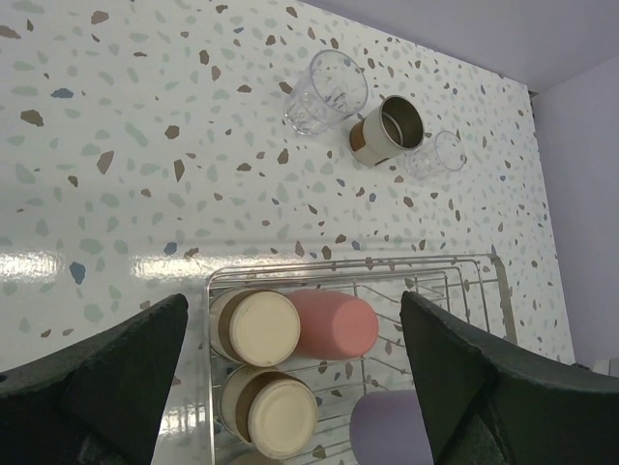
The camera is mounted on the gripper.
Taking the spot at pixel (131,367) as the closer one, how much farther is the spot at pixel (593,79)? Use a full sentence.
The spot at pixel (593,79) sits deeper in the scene than the spot at pixel (131,367), by 684 millimetres.
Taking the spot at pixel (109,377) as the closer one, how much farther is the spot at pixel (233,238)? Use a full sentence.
The spot at pixel (233,238) sits deeper in the scene than the spot at pixel (109,377), by 356 millimetres.
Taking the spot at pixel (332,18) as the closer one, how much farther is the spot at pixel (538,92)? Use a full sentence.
The spot at pixel (538,92) sits deeper in the scene than the spot at pixel (332,18), by 290 millimetres.
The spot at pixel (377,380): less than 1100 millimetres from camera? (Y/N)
Y
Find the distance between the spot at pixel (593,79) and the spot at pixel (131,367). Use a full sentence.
The spot at pixel (593,79) and the spot at pixel (131,367) are 1000 millimetres apart.
